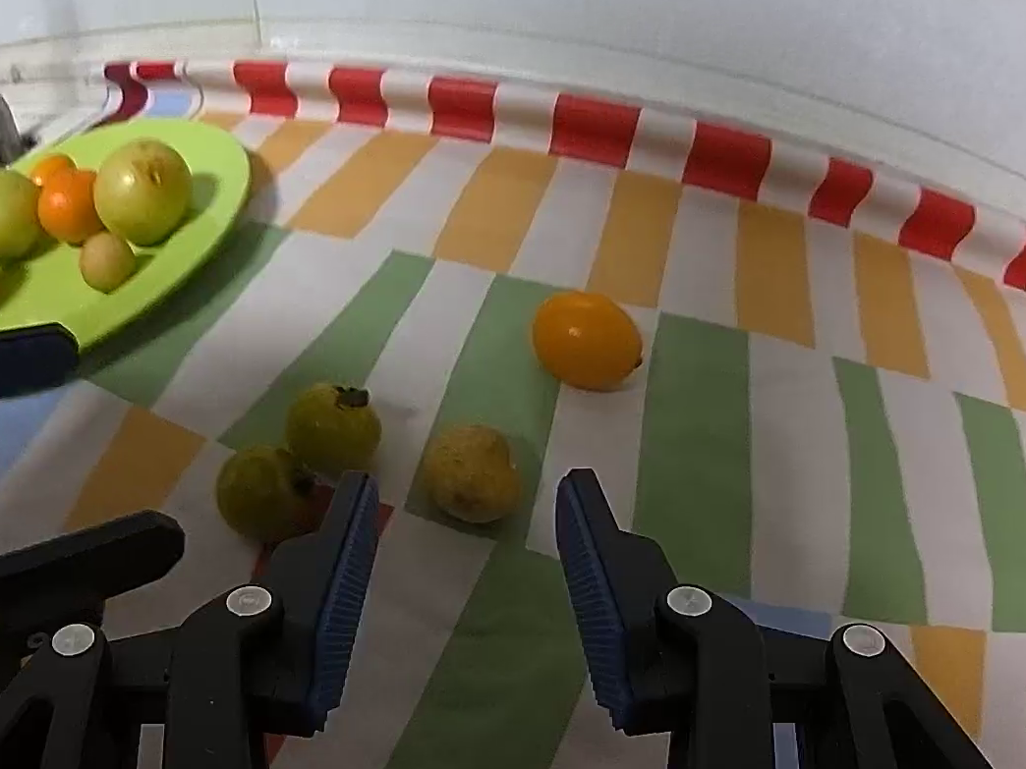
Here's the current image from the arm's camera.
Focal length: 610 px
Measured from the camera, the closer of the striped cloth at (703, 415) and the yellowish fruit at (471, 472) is the yellowish fruit.
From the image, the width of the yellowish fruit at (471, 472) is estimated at 2.9 cm.
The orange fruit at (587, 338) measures 3.9 cm across.
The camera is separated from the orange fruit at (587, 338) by 19.7 cm.
